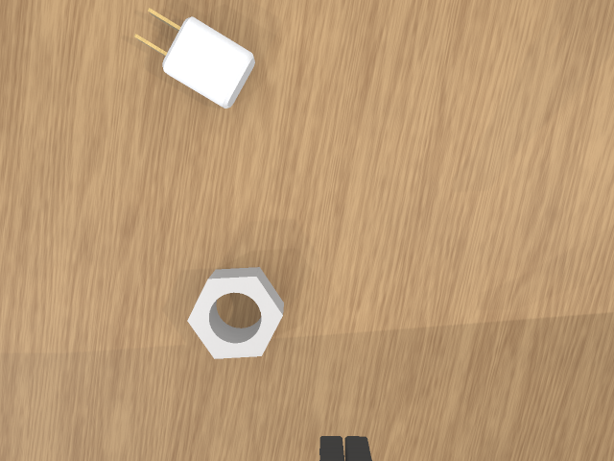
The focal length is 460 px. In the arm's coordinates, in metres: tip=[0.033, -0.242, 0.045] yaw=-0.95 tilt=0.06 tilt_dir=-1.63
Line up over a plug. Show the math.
Plug: pixel (205, 60)
Where the gripper would land: (328, 359)
Gap right in the image ≈ -0.057 m
Gap up in the image ≈ 0.144 m
Image right, in the arm's axes = (cos(yaw), sin(yaw)) = (cos(-0.95), sin(-0.95)) = (0.582, -0.813)
Image up, in the arm's axes = (-sin(yaw), cos(yaw)) = (0.813, 0.582)
Move = gap right × image right + gap up × image up = -0.057 × (0.582, -0.813) + 0.144 × (0.813, 0.582) = (0.084, 0.130) m
Goal = tip + move = (0.033, -0.242) + (0.084, 0.130) = (0.117, -0.112) m
Distance to move = √(0.084² + 0.130²) = 0.155 m
Lined up already (within 0.02 m)? 0.155 ≥ 0.02, so no
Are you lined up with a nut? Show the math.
Nut: pixel (228, 335)
Where the gripper would land: (328, 359)
Gap right in the image ≈ -0.049 m
Gap up in the image ≈ 0.017 m
Image right, in the arm's axes = (cos(yaw), sin(yaw)) = (cos(-0.95), sin(-0.95)) = (0.582, -0.813)
Image up, in the arm's axes = (-sin(yaw), cos(yaw)) = (0.813, 0.582)
Move = gap right × image right + gap up × image up = -0.049 × (0.582, -0.813) + 0.017 × (0.813, 0.582) = (-0.015, 0.050) m
Goal = tip + move = (0.033, -0.242) + (-0.015, 0.050) = (0.018, -0.192) m
Distance to move = √((-0.015)² + 0.050²) = 0.052 m
Lined up (within 0.02 m)? 0.052 ≥ 0.02, so no
